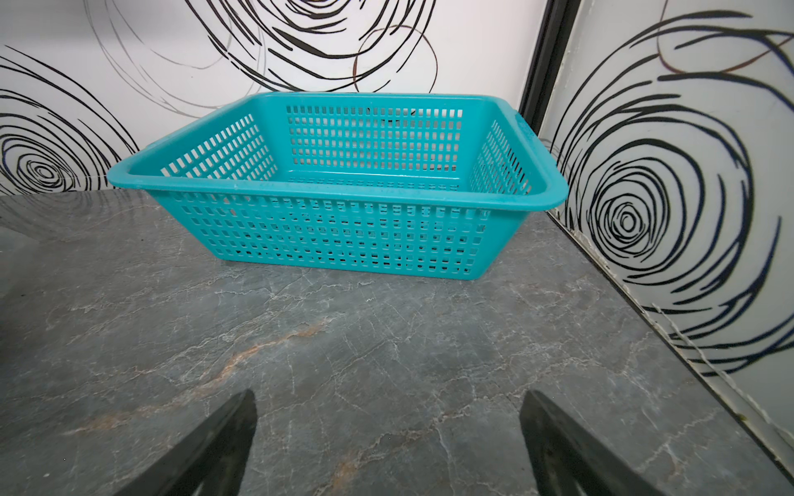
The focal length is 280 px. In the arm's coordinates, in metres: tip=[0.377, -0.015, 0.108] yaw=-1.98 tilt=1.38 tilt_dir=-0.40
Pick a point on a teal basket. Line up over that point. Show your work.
Teal basket: at (252, 169)
Spot straight below the gripper: (397, 493)
Error right in the image ≈ -0.191 m
Error up in the image ≈ 0.311 m
Image right, in the arm's axes = (cos(yaw), sin(yaw)) = (cos(-1.98), sin(-1.98)) = (-0.398, -0.917)
Image up, in the arm's axes = (-sin(yaw), cos(yaw)) = (0.917, -0.398)
Move = error right * image right + error up * image up = -0.191 * (-0.398, -0.917) + 0.311 * (0.917, -0.398) = (0.361, 0.051) m
Goal = tip + move = (0.377, -0.015) + (0.361, 0.051) = (0.738, 0.036) m
Distance to move = sqrt(0.361^2 + 0.051^2) = 0.365 m
Lined up before the move (within 0.02 m)? 0.365 >= 0.02, so no
